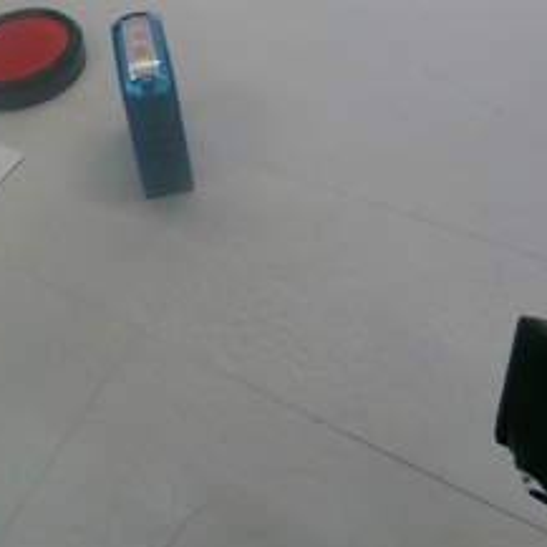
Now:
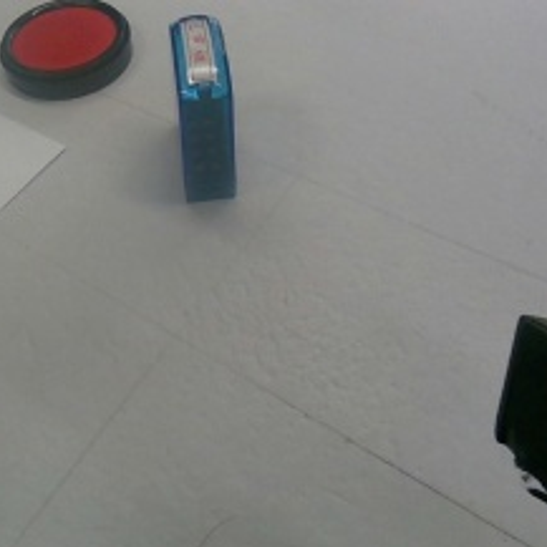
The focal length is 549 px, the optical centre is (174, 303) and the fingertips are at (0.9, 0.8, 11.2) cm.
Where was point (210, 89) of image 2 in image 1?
[153, 83]
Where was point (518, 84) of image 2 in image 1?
[468, 57]
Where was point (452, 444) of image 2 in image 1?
[421, 416]
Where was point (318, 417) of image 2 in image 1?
[286, 399]
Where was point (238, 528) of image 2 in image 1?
[211, 516]
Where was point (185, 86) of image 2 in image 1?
[128, 82]
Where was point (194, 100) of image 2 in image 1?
[139, 95]
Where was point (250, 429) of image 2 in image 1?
[219, 417]
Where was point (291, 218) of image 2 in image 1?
[249, 205]
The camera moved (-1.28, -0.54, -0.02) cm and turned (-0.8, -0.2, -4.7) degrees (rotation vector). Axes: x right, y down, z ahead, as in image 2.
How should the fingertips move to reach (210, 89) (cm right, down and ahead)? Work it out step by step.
In image 1: (153, 83)
Lens distortion: small
Corrected for the turn = (153, 83) rotated by (0.8, 0.2, 4.7) degrees = (173, 73)
Disparity in x = 173 - 210 = -37 px
Pixels from centre = 173 - 174 = -1 px
Depth = (focal length * move right - pixels from centre * move ahead) / disparity = (549 * (-1.28) - (-1) * (-0.02)) / (-37) = (-702.72 - 0.02) / (-37) = -702.74 / (-37) = 19.0 cm
Right of the camera = (x - centre x) * depth / focal length = (210 - 174) * 19.0 / 549 = 1.2 cm
Down from the camera = (y - centre y) * depth / focal length = (89 - 303) * 19.0 / 549 = -7.4 cm
Offset = (right, down, depth) - fingertips = (1.2, -7.4, 19.0) - (0.9, 0.8, 11.2) = (0.3, -8.2, 7.8) cm
Would closing now pinch that exact spot? no
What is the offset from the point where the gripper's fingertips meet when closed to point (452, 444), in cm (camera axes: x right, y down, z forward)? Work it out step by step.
In image 1: (421, 416)
Lens distortion: small
Corrected for the turn = (421, 416) rotated by (0.8, 0.2, 4.7) degrees = (413, 428)
Disparity in x = 413 - 452 = -39 px
Pixels from centre = 413 - 174 = 239 px
Depth = (focal length * move right - pixels from centre * move ahead) / disparity = (549 * (-1.28) - 239 * (-0.02)) / (-39) = (-702.72 - (-4.78)) / (-39) = -697.94 / (-39) = 17.9 cm
Right of the camera ≈ 9.2 cm
Down from the camera ≈ 4.7 cm
Offset = (right, down, depth) - fingertips = (9.2, 4.7, 17.9) - (0.9, 0.8, 11.2) = (8.3, 3.9, 6.7) cm
Would closing now pinch that exact spot? no
